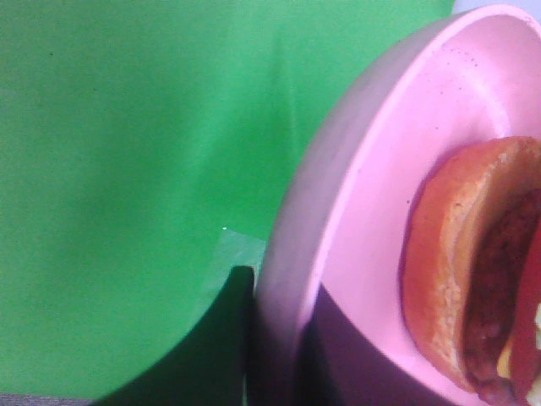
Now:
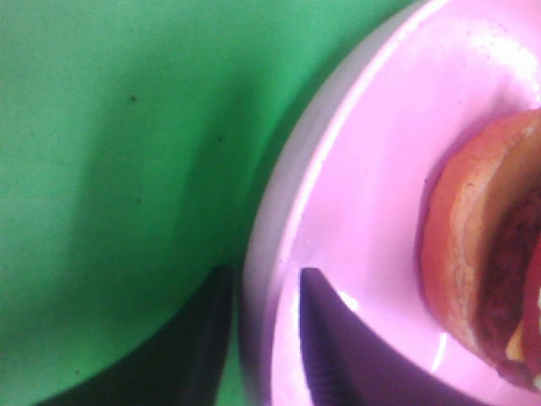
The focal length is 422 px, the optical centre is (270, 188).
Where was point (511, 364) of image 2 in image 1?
moved
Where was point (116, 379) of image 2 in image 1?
on the gripper
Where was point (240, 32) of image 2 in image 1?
[112, 50]
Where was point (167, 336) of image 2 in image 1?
on the gripper
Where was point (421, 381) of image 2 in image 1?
on the gripper
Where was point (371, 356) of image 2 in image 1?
on the gripper
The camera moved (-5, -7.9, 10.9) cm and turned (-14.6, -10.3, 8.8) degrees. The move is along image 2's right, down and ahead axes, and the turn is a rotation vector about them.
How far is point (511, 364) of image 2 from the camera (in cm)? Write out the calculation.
Match in image 1: it moved, so can't triangulate
Depth ≈ 13.1 cm
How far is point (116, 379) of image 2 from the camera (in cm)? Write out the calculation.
Match in image 1: it moves with the camera, so can't triangulate
Depth ≈ 6.2 cm
